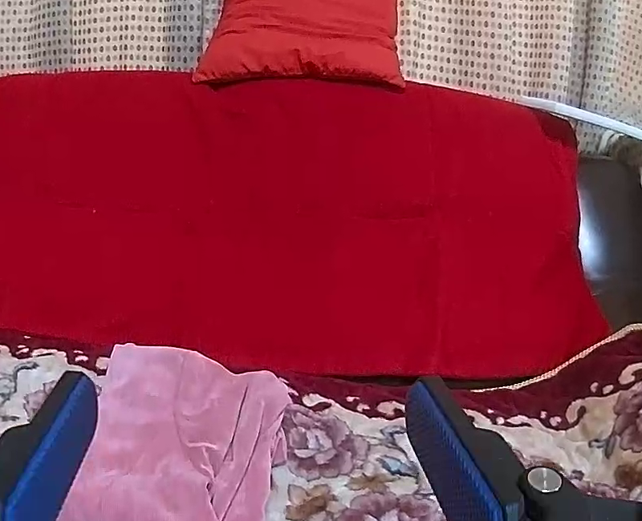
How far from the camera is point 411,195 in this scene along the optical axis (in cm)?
86.2

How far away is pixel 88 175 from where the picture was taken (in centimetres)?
84.2

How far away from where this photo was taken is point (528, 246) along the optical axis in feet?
2.843

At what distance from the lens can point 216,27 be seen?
3.228ft

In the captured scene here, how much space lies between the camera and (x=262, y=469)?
0.457 metres

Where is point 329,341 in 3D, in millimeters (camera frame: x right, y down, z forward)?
(15, 131, 797)

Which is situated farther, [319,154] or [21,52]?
[21,52]

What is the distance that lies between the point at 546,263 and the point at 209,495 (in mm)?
731

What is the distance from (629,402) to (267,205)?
0.678 m

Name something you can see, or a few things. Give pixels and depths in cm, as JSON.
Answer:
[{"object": "pink garment", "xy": [176, 468], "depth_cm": 41.4}, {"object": "floral blanket", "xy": [613, 450], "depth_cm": 57.6}]

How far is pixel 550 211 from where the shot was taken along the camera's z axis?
0.889 m

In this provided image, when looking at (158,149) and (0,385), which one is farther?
(158,149)

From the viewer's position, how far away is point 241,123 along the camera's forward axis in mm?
874

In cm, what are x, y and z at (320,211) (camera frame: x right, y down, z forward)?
(0.0, -8.5, 85.3)

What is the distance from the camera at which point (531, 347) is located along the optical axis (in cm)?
81.3

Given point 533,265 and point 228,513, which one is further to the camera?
point 533,265

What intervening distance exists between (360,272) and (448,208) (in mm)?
202

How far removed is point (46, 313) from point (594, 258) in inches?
41.45
